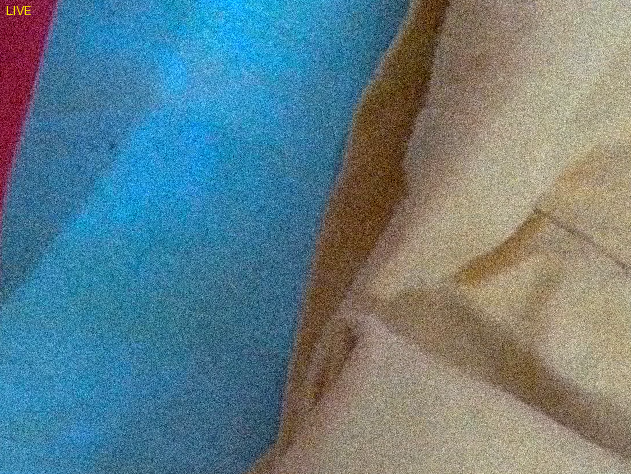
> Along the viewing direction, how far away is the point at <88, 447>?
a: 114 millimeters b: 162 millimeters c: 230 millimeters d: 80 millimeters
a: 114 millimeters
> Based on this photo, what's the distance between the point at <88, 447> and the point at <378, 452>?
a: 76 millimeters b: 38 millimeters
b: 38 millimeters
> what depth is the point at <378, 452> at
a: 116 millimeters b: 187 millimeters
a: 116 millimeters
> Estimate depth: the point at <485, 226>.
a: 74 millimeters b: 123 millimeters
b: 123 millimeters
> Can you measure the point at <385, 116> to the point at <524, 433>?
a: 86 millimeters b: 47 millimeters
b: 47 millimeters
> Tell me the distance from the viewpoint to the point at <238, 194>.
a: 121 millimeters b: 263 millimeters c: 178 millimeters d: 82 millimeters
a: 121 millimeters
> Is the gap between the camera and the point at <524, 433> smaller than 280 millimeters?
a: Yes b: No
a: Yes
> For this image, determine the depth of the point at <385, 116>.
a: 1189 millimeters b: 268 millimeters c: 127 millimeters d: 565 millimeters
c: 127 millimeters
